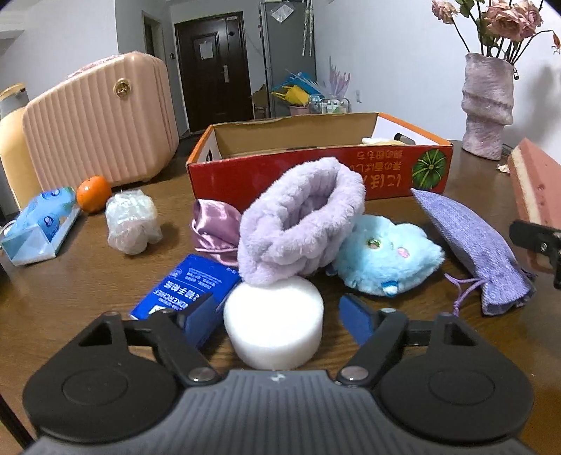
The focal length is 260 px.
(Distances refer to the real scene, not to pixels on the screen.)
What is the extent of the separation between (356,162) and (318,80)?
9.001ft

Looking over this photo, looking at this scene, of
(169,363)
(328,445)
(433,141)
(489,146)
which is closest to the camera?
(328,445)

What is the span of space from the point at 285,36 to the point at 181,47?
2372 millimetres

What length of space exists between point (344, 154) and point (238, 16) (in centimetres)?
474.4

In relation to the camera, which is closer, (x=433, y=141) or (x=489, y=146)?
(x=433, y=141)

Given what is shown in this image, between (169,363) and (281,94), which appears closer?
(169,363)

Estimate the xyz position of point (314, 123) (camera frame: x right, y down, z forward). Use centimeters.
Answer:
(6.6, -20.7, 45.8)

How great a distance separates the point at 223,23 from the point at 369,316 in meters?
4.92

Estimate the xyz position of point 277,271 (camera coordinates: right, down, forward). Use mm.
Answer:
(-1, 22, 153)

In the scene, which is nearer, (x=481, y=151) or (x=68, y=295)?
(x=68, y=295)

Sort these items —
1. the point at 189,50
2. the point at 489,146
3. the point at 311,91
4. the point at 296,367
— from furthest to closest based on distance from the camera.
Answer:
the point at 189,50, the point at 311,91, the point at 489,146, the point at 296,367

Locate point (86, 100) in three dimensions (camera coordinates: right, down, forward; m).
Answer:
(-0.321, -0.222, 0.305)

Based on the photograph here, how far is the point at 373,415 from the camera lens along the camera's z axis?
4.3 cm

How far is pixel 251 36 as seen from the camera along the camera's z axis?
11.517 feet

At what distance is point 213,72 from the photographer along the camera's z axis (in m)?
3.82

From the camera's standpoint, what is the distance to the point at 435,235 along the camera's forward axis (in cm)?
24.2

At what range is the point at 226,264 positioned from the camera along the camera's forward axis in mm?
199

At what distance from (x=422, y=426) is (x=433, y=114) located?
3.928 ft

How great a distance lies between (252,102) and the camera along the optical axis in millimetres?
4122

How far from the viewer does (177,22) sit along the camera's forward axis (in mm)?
3131

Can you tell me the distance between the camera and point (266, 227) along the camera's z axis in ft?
0.45

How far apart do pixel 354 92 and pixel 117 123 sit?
178.1 cm

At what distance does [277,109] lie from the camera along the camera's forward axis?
2.71 meters
